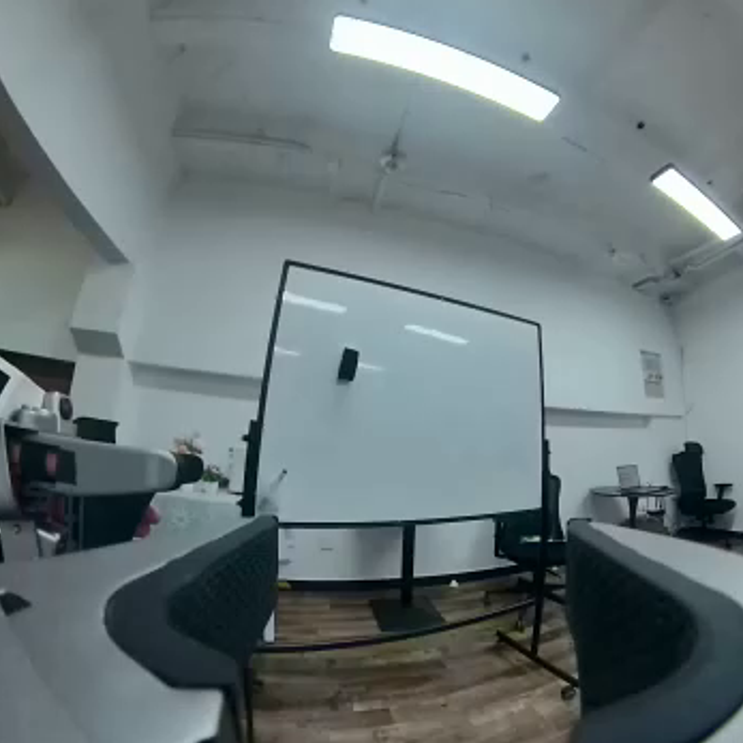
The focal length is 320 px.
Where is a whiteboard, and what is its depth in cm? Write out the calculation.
Pixel: (407, 399)
Opposite edges: (398, 526), (405, 288)
Size in pixels = √((405 - 398)² + (526 - 288)²) = 238 px
Actual size ≈ 94.9 cm
Distance from the camera = focal length · actual size / size in pixels = 320 · 94.9 / 238 = 127.6 cm
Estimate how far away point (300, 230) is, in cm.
261.3
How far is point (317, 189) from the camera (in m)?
2.702
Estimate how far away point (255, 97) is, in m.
1.935
